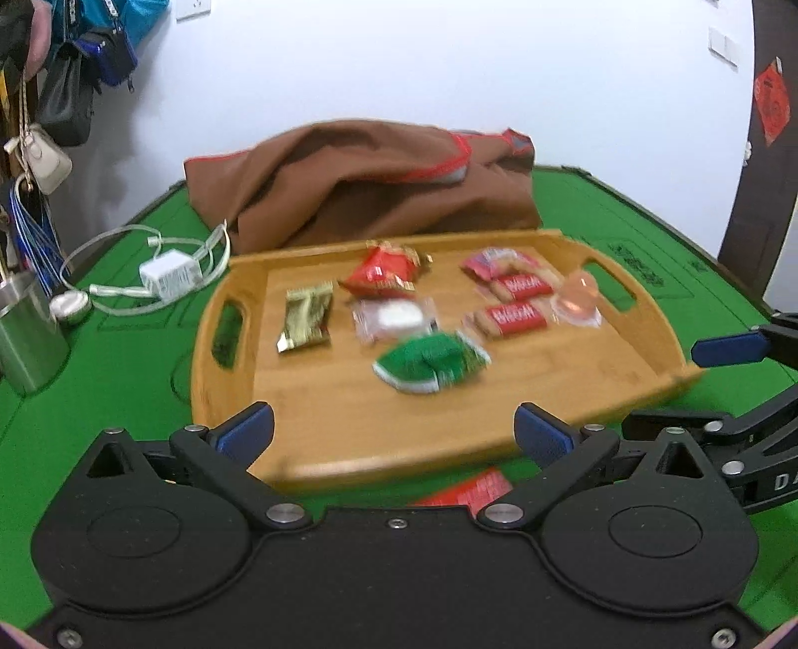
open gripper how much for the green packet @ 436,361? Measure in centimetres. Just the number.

3.5

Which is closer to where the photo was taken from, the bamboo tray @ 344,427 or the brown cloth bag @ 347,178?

bamboo tray

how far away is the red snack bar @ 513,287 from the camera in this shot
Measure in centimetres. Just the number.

32.2

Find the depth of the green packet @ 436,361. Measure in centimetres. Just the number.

22.2

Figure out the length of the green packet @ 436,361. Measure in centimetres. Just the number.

6.3

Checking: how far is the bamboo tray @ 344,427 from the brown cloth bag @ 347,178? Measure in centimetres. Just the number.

22.4

